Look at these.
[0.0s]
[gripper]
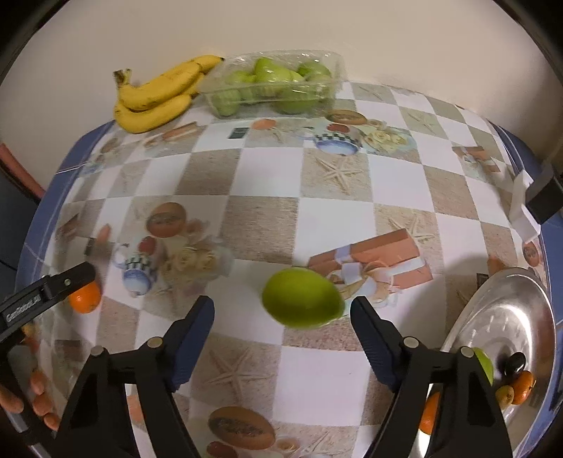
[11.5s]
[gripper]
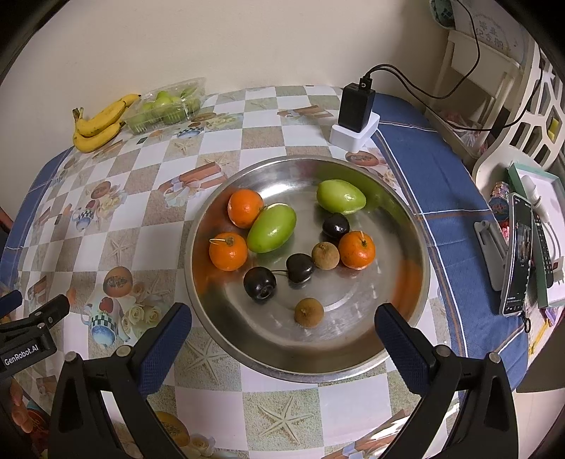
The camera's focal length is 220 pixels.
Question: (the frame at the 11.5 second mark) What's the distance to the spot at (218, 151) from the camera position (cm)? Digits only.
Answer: 30

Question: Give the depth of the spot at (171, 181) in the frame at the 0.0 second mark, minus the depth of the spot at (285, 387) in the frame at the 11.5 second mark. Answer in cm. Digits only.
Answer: 6

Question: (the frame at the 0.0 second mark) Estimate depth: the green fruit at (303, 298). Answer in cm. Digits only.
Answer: 12

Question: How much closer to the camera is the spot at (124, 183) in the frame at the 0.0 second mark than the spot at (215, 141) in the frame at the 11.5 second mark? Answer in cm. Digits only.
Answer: 8

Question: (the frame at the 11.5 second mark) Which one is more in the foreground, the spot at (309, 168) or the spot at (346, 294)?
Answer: spot at (346, 294)

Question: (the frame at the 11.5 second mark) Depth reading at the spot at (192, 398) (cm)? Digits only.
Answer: 15

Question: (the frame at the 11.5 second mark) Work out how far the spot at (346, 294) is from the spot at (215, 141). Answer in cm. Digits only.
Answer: 29

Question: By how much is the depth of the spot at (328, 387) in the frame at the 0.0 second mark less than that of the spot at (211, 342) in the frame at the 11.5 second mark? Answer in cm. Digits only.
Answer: 5

